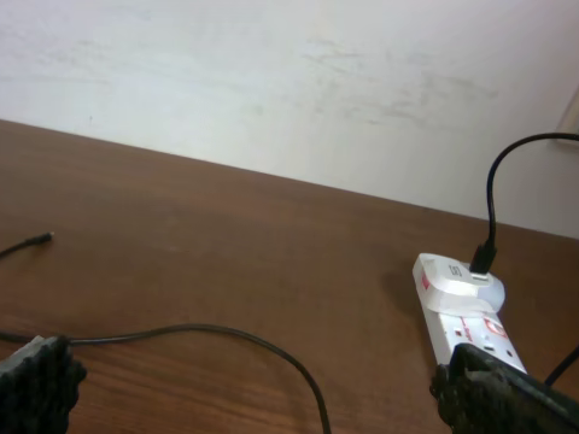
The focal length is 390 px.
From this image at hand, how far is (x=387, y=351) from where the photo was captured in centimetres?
34.5

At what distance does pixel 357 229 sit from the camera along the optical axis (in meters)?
0.53

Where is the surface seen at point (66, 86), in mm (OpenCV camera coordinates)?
(-351, -207, 591)

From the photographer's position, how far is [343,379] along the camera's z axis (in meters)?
0.31

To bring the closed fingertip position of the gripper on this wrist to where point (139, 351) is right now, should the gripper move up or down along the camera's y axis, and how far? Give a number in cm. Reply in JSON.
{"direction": "down", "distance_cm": 6.8}

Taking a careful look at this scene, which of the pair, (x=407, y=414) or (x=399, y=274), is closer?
(x=407, y=414)

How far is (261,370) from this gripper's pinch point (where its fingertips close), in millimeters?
222

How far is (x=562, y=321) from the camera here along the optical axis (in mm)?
440

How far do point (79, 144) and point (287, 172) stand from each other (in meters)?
0.34

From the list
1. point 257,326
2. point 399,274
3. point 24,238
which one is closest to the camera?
point 257,326

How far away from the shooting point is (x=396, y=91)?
22.07 inches

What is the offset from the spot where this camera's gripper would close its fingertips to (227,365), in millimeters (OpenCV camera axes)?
(-41, 79, 201)

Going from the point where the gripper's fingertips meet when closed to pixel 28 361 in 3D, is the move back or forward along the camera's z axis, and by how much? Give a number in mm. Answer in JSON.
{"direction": "back", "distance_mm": 20}

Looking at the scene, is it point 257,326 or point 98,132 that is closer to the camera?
point 257,326

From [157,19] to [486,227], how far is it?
1.882ft

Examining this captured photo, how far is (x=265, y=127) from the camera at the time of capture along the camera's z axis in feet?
1.96

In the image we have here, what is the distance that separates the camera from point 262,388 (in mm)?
285

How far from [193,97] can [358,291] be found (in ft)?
1.25

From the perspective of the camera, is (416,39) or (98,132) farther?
(98,132)

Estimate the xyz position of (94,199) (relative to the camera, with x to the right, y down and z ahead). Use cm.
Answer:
(-24.0, -2.2, 46.5)

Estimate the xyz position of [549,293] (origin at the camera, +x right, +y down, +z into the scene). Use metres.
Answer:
(0.308, 0.091, 0.484)

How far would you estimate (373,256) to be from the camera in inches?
18.86

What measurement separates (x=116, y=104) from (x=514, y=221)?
2.152ft

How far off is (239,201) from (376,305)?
0.23 metres

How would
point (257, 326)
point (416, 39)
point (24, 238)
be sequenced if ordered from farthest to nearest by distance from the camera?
point (416, 39)
point (24, 238)
point (257, 326)

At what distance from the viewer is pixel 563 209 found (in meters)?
0.62

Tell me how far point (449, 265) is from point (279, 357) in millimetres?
182
